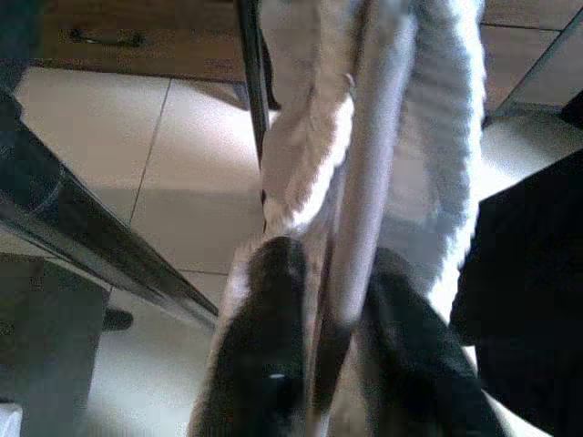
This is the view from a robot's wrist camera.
In the comparison between the spot at pixel (410, 336) and the spot at pixel (157, 411), the closer to the camera is the spot at pixel (410, 336).
The distance of the spot at pixel (157, 411) from the spot at pixel (356, 285) is about 0.734 meters.
Seen from the camera, the spot at pixel (302, 264) lies at a depth of 0.074 meters.
The nearer to the camera, of the spot at pixel (467, 233) and the spot at pixel (292, 331), is the spot at pixel (292, 331).
distance from the spot at pixel (292, 331) to the spot at pixel (302, 264) is roughly 0.016 meters
Along the camera's viewing axis, the spot at pixel (356, 285) is 0.069 meters out.
Judging by eye, the spot at pixel (271, 290) is 0.067 meters from the camera.
